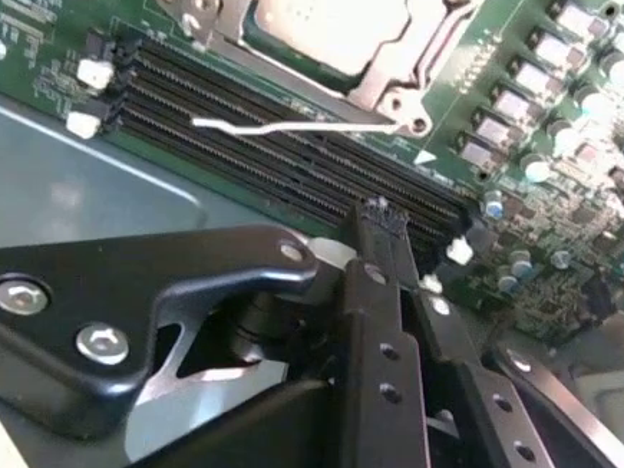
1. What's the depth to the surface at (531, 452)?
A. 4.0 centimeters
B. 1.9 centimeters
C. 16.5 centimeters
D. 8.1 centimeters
D
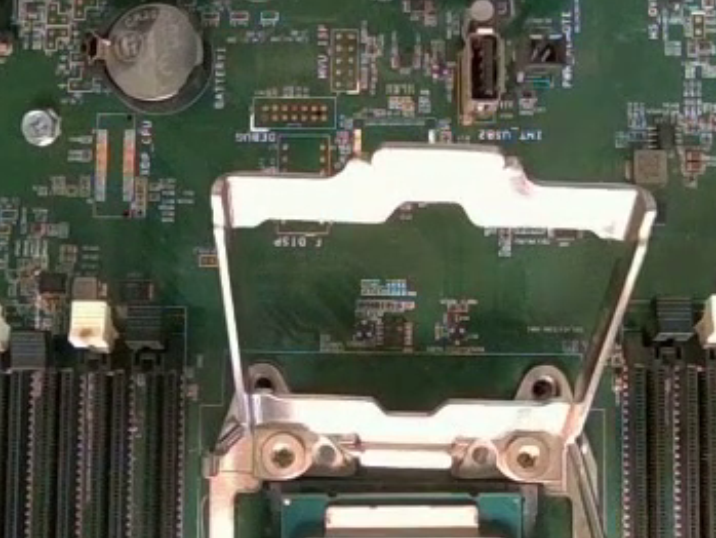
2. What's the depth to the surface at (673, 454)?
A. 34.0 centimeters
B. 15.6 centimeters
B
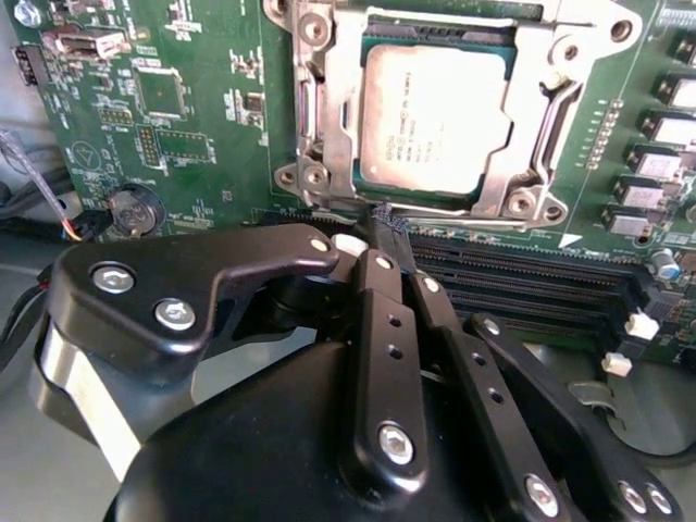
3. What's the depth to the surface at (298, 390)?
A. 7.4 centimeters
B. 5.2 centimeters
A
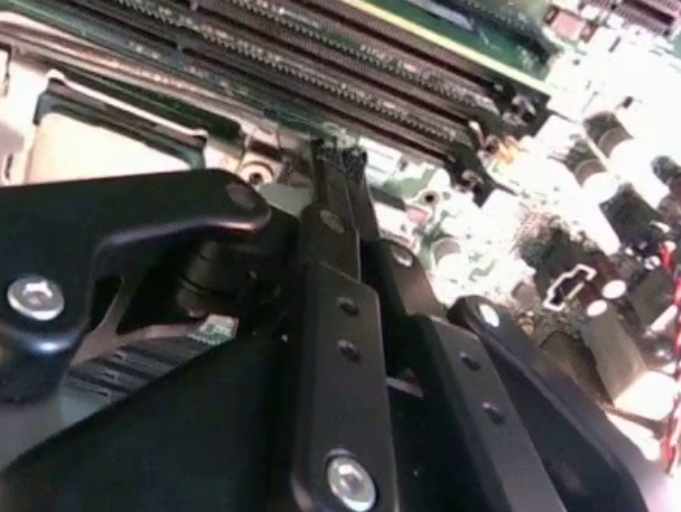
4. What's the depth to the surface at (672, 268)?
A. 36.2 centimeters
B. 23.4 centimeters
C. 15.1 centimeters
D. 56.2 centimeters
C
